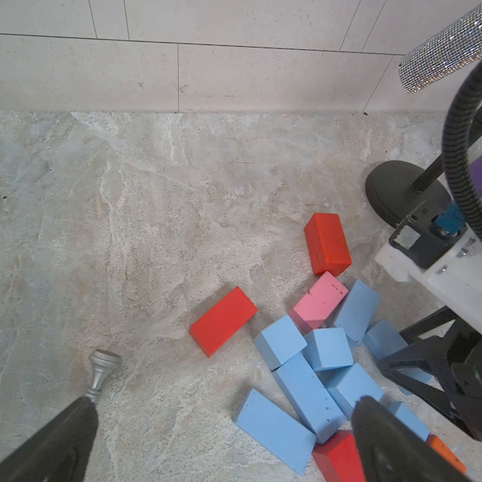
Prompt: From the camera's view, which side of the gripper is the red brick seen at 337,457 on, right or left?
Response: right

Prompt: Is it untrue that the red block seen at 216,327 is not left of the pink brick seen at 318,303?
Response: yes

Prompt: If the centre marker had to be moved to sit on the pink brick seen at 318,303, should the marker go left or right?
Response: right

